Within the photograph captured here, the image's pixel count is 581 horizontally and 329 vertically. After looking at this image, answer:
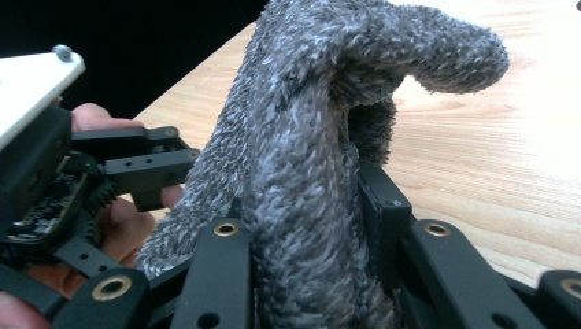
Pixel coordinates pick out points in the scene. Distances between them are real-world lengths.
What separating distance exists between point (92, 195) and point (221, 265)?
114 millimetres

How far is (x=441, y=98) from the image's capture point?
0.903 feet

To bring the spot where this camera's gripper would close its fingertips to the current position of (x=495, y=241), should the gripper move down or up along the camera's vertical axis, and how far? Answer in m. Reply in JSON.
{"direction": "down", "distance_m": 0.037}

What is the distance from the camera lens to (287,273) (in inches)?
2.67

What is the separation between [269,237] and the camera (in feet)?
0.224

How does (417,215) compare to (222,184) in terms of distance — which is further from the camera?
(417,215)

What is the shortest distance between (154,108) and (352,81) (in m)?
0.511

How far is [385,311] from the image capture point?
0.254ft

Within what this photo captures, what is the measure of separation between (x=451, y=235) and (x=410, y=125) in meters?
0.214

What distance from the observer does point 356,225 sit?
8.0 centimetres

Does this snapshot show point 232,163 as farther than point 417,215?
No

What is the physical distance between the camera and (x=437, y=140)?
0.241 m

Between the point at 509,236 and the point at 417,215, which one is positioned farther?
the point at 417,215

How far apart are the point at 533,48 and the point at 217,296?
14.08 inches

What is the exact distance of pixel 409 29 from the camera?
0.073 metres

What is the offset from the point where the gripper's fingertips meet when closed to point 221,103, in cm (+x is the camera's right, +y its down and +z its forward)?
(-10.8, -9.9, 32.2)

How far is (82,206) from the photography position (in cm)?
13.7

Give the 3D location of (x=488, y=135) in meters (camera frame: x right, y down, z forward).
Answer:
(0.154, -0.023, 0.227)

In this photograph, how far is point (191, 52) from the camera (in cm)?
105.9

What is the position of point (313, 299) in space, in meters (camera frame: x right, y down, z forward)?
(0.005, 0.030, 0.067)

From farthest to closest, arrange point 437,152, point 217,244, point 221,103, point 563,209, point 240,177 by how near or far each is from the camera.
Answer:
1. point 221,103
2. point 437,152
3. point 563,209
4. point 240,177
5. point 217,244

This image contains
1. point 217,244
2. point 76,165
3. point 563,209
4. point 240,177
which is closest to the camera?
point 217,244

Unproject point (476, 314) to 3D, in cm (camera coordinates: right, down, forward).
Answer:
(3.1, 2.5, 4.9)

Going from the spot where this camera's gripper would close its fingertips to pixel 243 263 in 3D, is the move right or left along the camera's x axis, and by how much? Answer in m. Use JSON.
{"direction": "left", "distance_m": 0.019}

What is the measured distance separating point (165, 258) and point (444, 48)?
3.72 inches

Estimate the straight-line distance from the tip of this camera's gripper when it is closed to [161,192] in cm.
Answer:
10.2
